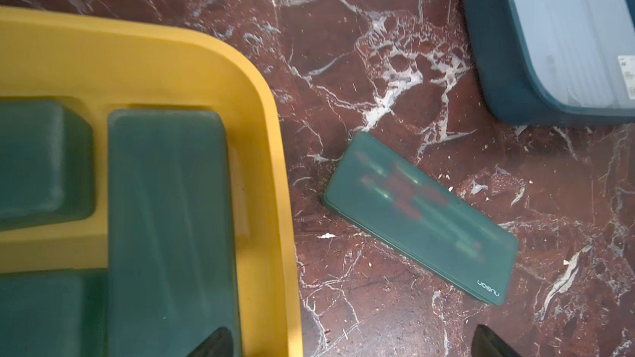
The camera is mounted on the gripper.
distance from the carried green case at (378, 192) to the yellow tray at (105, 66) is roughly 7.9 in
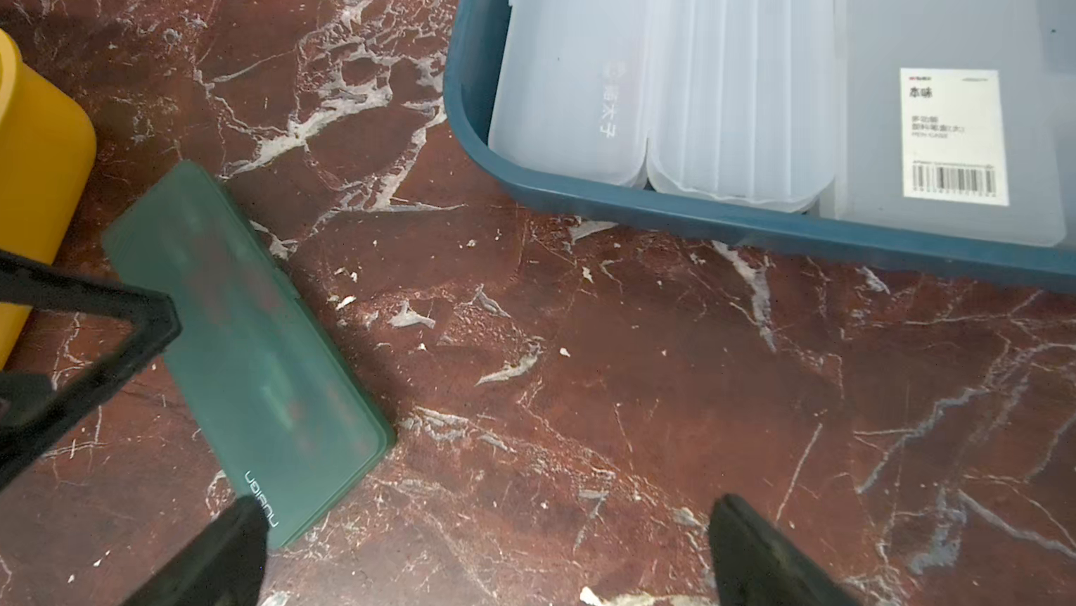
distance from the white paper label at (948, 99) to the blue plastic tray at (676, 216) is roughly 4.8 in
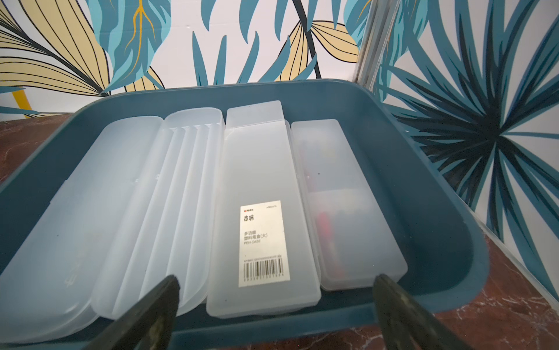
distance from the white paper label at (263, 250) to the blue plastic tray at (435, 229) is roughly 5.2 in
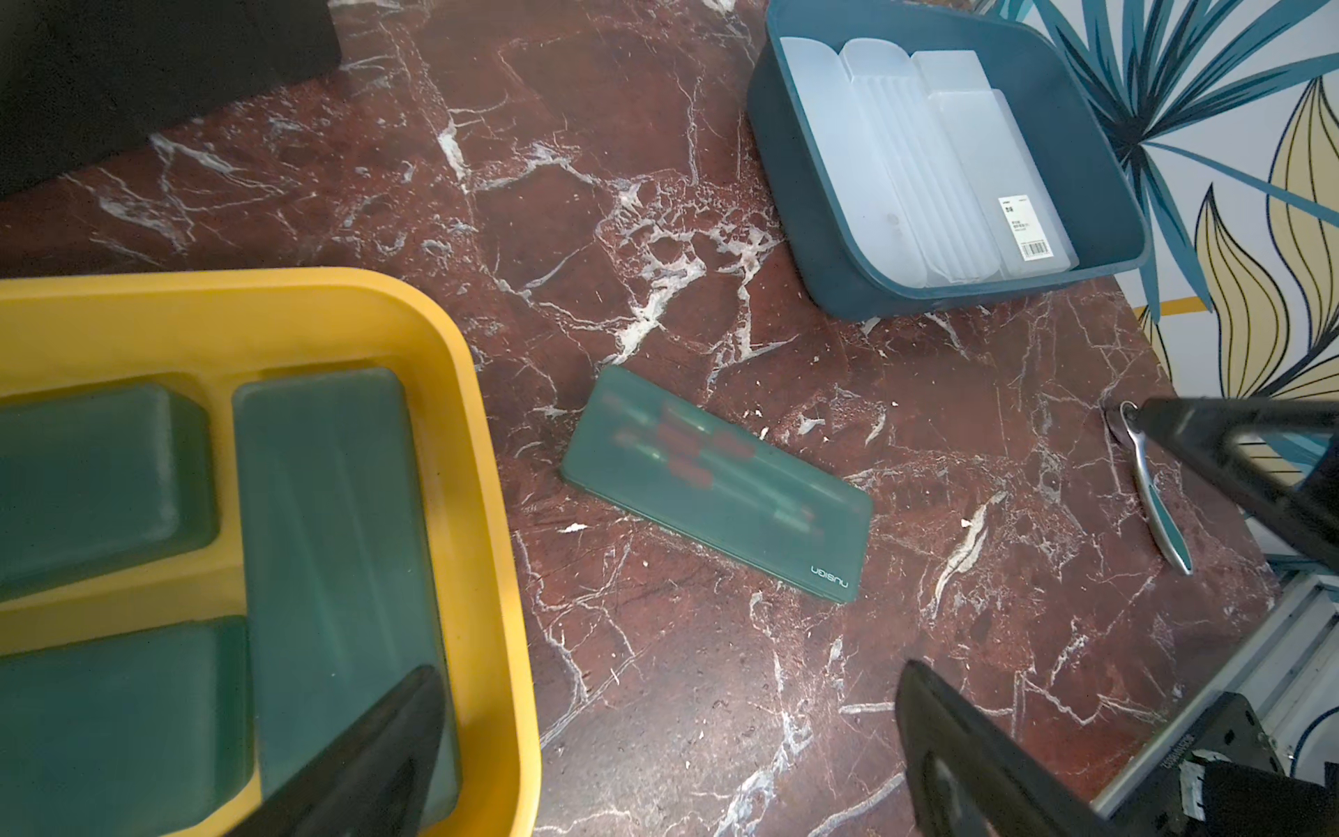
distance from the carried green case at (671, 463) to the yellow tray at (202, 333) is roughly 8.9 in
